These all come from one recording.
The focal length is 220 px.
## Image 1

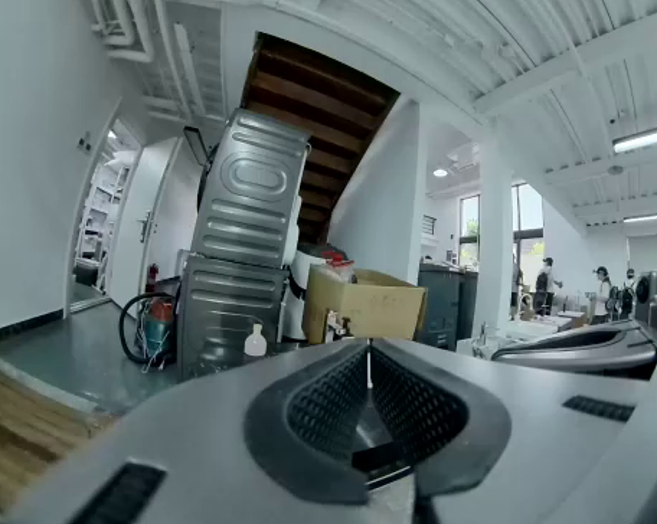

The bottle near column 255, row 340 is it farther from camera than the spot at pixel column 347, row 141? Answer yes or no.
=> no
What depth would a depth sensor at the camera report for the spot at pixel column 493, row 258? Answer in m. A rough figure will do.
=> It's roughly 1.5 m from the lens.
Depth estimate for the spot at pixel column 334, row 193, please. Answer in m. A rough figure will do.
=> 2.5 m from the camera.
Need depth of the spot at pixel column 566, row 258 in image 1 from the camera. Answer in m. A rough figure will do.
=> About 2.8 m.
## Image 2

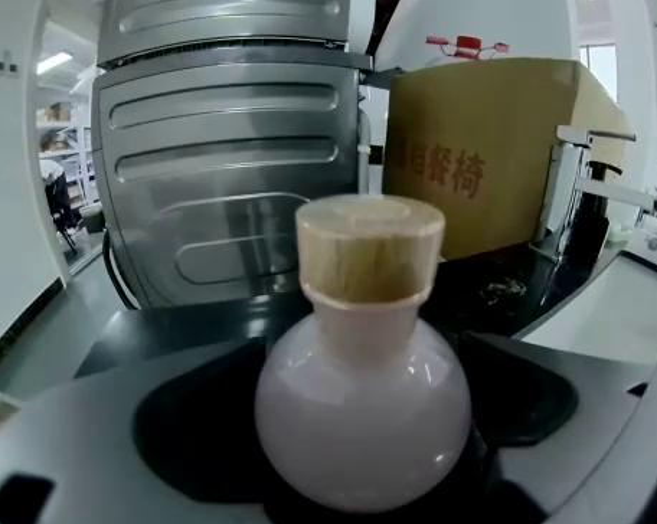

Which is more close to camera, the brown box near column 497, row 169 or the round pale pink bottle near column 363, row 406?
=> Going with the round pale pink bottle.
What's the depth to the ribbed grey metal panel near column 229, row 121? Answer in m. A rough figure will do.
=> 0.3 m or so.
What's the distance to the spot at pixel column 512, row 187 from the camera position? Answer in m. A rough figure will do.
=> The spot at pixel column 512, row 187 sits about 0.3 m away.
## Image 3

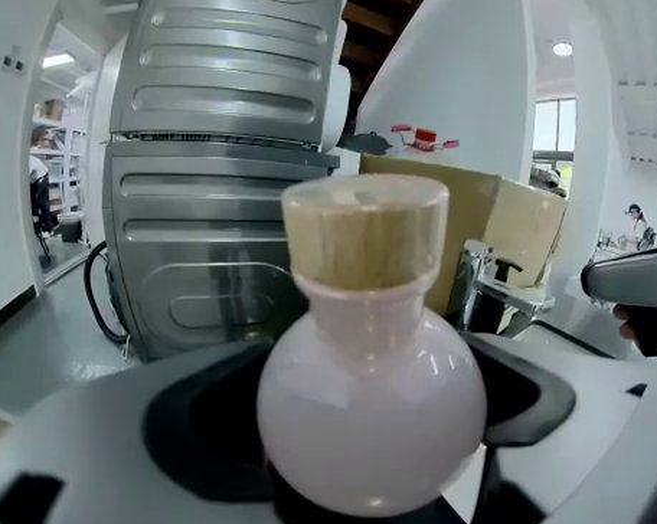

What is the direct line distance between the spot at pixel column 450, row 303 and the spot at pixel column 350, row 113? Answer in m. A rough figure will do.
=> Somewhere around 2.1 m.
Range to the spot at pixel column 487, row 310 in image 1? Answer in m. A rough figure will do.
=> The spot at pixel column 487, row 310 in image 1 sits about 1.5 m away.
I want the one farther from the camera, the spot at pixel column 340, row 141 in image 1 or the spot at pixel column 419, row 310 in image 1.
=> The spot at pixel column 340, row 141 in image 1, I'd say.
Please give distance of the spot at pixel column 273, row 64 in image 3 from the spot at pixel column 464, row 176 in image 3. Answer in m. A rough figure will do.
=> The distance is about 0.5 m.
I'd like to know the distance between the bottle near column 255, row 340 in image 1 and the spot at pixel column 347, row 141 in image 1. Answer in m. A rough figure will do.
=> Estimated: 1.9 m.
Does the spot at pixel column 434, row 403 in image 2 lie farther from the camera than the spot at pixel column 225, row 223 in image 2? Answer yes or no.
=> no
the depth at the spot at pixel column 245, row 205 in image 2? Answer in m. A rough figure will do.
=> Roughly 0.4 m.
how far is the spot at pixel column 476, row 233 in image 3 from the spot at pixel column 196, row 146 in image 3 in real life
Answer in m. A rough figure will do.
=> Looks like 0.6 m.
